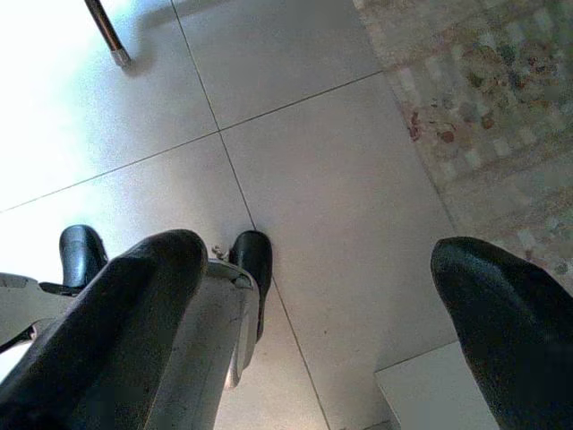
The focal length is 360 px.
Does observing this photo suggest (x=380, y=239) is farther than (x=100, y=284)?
Yes

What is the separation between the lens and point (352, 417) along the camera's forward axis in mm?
627

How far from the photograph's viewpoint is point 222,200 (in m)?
0.622

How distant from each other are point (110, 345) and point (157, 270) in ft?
0.060

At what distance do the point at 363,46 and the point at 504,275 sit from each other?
651 millimetres

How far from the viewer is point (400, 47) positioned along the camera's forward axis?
2.101ft

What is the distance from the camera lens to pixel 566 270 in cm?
63.2

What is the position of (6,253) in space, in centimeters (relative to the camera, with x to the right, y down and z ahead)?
(-48.0, 7.3, 61.3)

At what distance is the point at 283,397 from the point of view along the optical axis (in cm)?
62.7

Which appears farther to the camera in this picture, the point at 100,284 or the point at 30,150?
the point at 30,150

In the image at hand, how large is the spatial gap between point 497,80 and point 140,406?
74.9cm

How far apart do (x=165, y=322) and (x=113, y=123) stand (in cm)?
63.3

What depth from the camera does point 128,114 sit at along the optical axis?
621mm

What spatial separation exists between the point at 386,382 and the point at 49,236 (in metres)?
0.617

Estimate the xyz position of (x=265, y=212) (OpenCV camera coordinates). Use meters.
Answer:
(-0.038, 0.003, 0.625)

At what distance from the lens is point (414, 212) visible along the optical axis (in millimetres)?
634

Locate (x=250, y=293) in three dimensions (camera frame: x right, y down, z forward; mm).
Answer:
(-33, 73, 322)

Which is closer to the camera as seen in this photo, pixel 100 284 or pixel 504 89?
pixel 100 284

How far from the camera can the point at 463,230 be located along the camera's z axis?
635 millimetres

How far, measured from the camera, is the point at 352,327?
62.8 cm

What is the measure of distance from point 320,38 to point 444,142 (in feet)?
0.941
